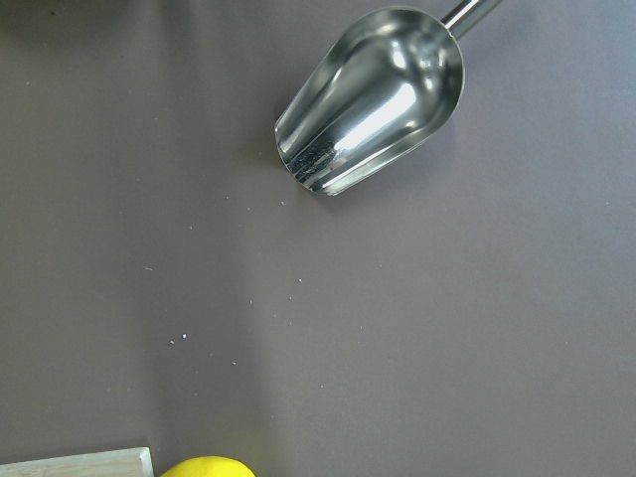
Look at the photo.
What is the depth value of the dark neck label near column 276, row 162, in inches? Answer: not visible
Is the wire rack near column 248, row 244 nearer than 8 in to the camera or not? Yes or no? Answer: not in view
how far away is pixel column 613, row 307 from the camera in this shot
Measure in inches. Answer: 14.5
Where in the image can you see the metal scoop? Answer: column 373, row 98
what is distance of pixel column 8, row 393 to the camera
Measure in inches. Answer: 14.5
